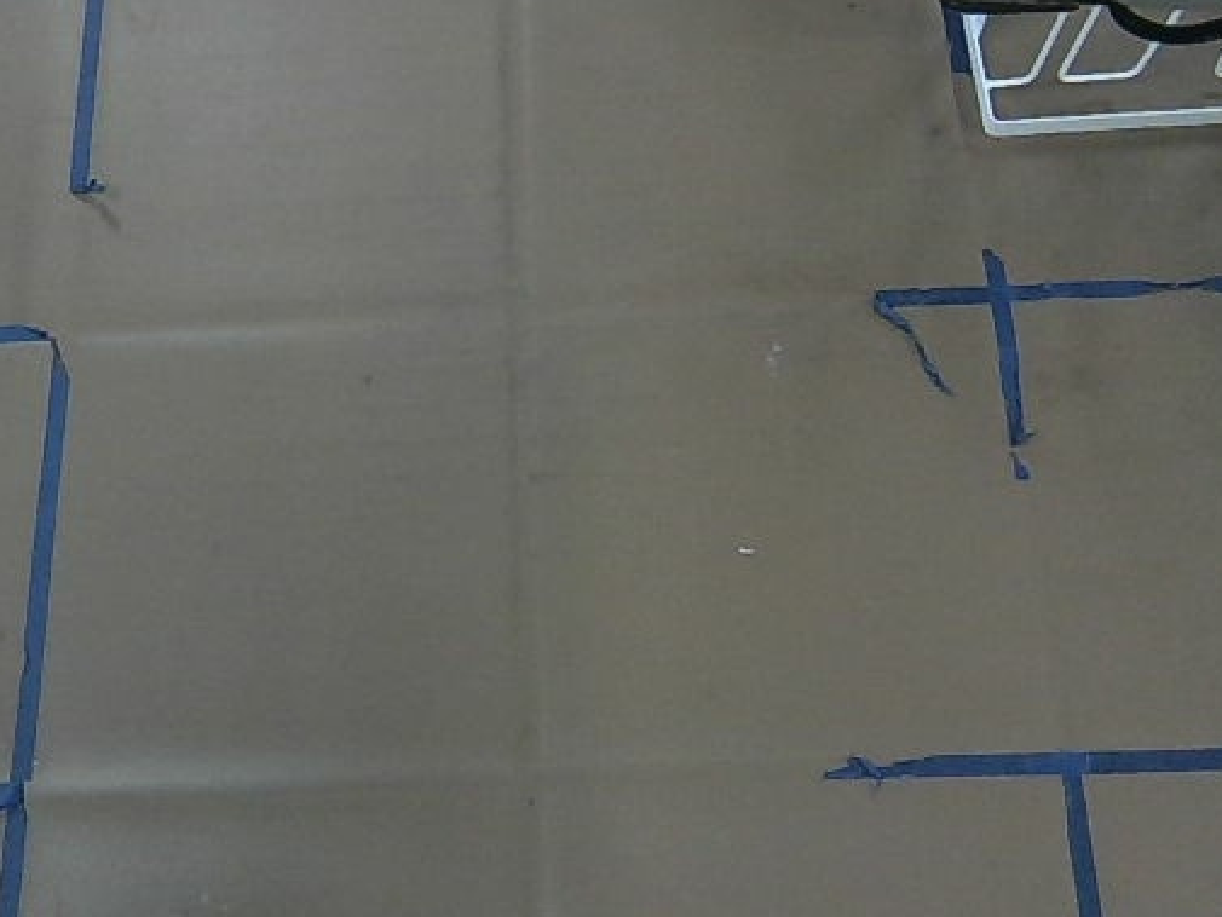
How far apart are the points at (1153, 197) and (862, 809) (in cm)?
36.5
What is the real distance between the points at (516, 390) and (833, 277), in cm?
17.7
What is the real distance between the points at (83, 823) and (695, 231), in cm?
42.8
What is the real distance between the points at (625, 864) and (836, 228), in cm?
34.7
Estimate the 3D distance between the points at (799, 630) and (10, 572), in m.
0.389
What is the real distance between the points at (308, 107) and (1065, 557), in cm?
46.6
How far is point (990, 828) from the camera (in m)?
0.768
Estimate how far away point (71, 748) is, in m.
0.804
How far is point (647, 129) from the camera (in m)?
0.929
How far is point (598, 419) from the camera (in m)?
0.862
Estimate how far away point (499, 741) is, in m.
0.796
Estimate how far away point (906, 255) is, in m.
0.891
